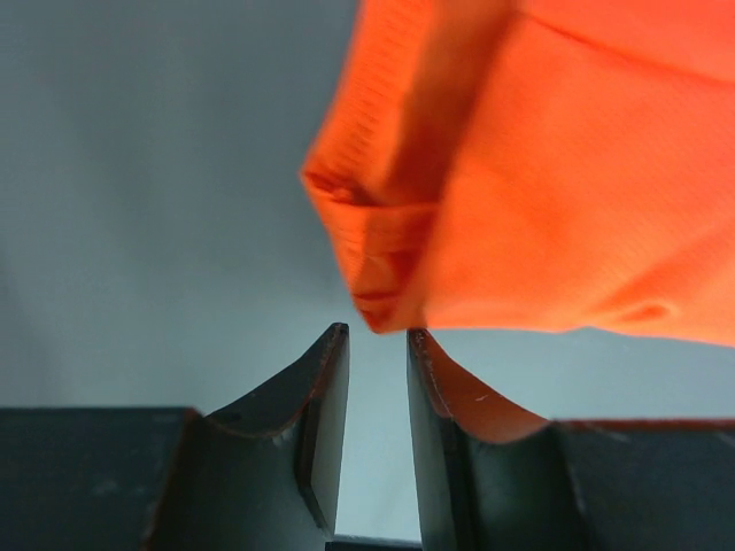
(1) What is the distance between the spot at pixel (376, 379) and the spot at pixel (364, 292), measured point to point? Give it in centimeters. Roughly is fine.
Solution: 6 centimeters.
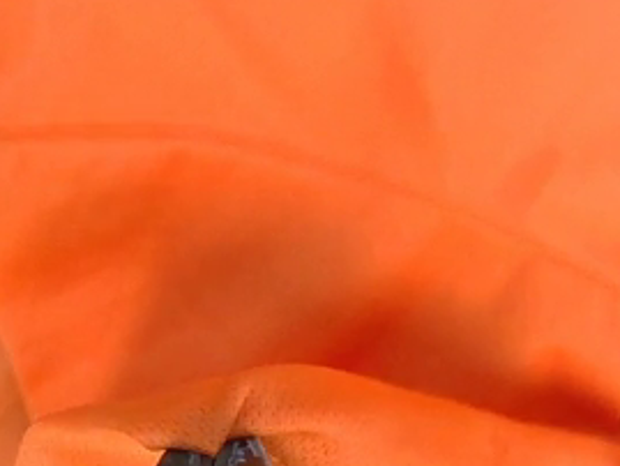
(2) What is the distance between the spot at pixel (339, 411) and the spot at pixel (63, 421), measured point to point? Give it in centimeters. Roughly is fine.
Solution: 5 centimeters.
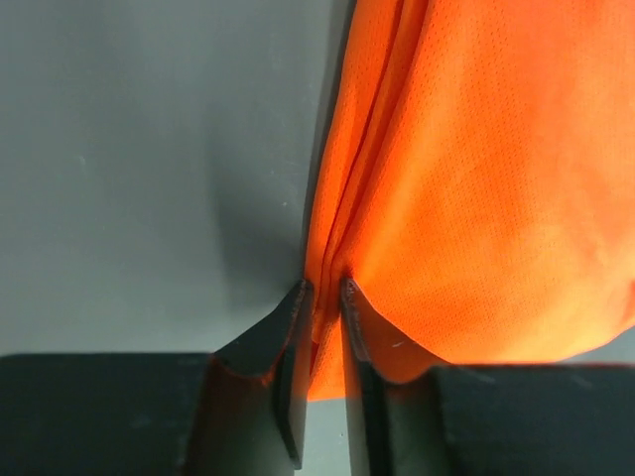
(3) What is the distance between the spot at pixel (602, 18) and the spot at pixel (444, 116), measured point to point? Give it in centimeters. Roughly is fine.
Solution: 6 centimeters.
